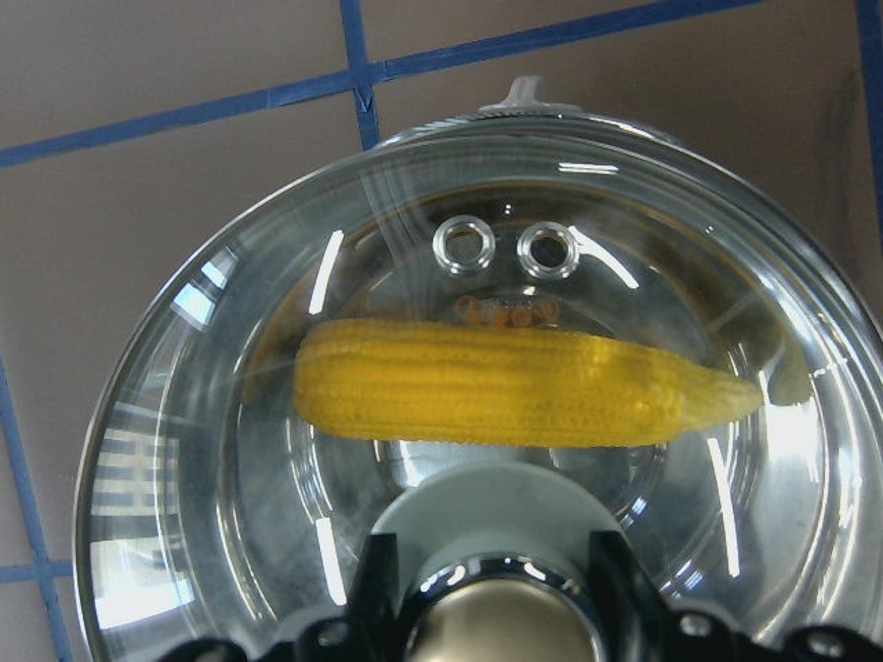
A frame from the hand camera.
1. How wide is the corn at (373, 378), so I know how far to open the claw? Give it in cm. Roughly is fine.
4
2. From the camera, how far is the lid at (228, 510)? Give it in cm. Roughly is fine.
22
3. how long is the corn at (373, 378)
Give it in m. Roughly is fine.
0.17
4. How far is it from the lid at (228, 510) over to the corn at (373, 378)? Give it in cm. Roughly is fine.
7
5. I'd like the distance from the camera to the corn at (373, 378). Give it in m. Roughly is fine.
0.24
